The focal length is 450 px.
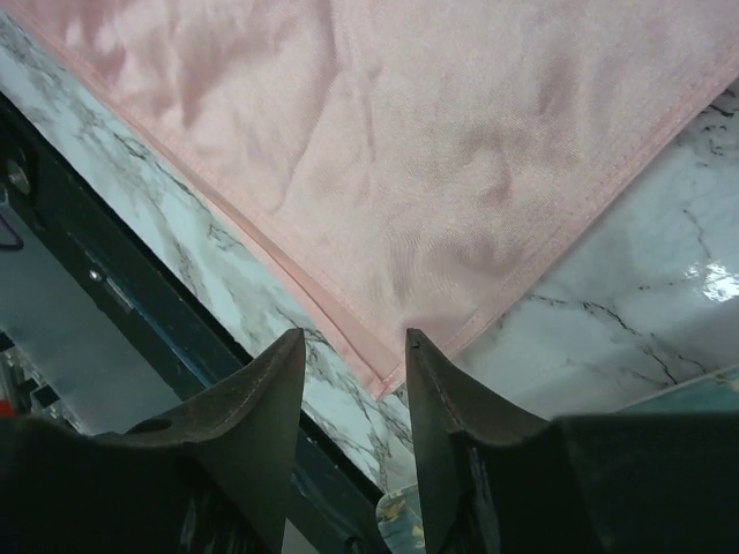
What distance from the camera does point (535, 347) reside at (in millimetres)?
176

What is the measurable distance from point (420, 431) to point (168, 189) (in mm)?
235

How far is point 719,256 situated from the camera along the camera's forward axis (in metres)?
0.128

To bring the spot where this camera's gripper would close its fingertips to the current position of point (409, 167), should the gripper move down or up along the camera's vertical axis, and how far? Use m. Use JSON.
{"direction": "up", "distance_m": 0.062}

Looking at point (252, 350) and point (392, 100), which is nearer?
point (392, 100)

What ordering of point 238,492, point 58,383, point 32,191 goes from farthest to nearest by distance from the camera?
1. point 58,383
2. point 32,191
3. point 238,492

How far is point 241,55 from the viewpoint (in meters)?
0.193

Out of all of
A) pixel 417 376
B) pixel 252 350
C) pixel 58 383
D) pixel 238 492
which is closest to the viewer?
pixel 238 492

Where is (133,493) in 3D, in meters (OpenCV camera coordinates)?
(-0.026, 0.023, 0.049)

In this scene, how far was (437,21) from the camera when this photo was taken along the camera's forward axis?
5.60 inches

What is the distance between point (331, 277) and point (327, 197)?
42mm

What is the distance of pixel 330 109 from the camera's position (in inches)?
7.10

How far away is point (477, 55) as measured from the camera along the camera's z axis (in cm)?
14.0

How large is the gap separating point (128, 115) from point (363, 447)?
0.242 m

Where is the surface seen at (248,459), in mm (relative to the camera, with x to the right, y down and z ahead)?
(-22, 32, 81)

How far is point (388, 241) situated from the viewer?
0.194 metres

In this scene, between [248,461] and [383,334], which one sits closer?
[248,461]

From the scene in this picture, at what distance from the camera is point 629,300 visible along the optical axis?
14.7 cm

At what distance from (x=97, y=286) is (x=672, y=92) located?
1.424 ft

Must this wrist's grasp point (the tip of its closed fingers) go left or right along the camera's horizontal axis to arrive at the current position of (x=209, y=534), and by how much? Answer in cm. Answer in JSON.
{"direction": "left", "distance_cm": 1.8}

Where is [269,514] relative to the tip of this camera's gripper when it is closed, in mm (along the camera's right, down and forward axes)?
(-16, 30, -54)

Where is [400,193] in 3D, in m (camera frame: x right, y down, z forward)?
(0.011, -0.034, 0.180)

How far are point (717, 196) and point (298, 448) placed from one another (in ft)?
0.969

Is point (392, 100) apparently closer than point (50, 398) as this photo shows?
Yes

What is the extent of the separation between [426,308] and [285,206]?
84mm

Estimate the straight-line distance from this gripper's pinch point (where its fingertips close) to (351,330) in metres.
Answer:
0.086

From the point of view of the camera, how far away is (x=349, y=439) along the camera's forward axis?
283 mm
